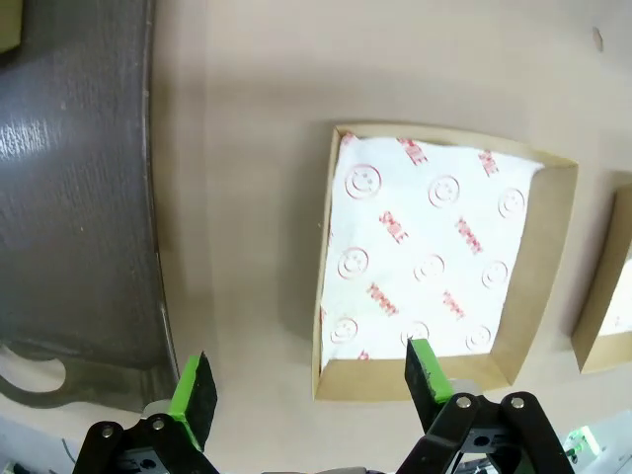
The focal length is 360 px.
How far away does the spot at (118, 285) sit from the point where this was shot?
A: 7.3 inches
B: 4.0 inches
A
Guess how far the spot at (65, 33) is from the lens.
A: 8.5 inches
B: 5.3 inches
B
What's the difference between how far the spot at (486, 268) is and how far the spot at (62, 101) is from the camera?
A: 3.3 inches
B: 1.9 inches
B
How much distance separates the camera from the spot at (256, 234)?
A: 1.9 inches
B: 7.2 inches
C: 3.7 inches
D: 1.0 inches
B
Is the spot at (113, 139) more in the foreground than the spot at (431, 233)?
A: No
B: Yes
B
